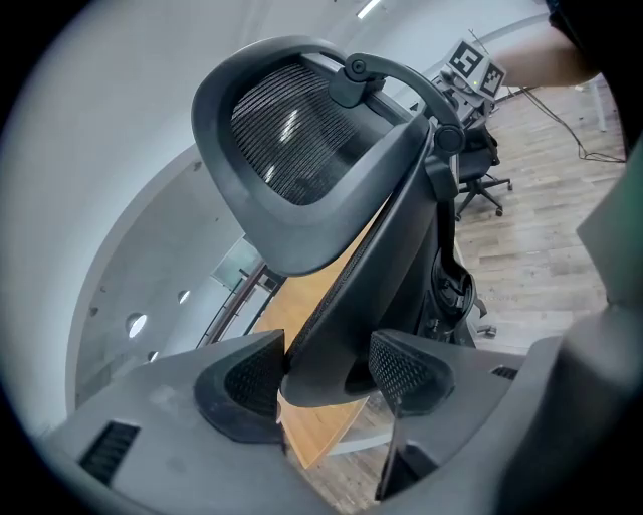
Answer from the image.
Query: Which is the closer of the two, the point at (x=317, y=295) or the point at (x=199, y=210)?
(a) the point at (x=317, y=295) (b) the point at (x=199, y=210)
Result: a
Query: Determine the distance from the point at (x=199, y=210) to the point at (x=317, y=295).
(a) 8.48m (b) 4.09m
Result: b
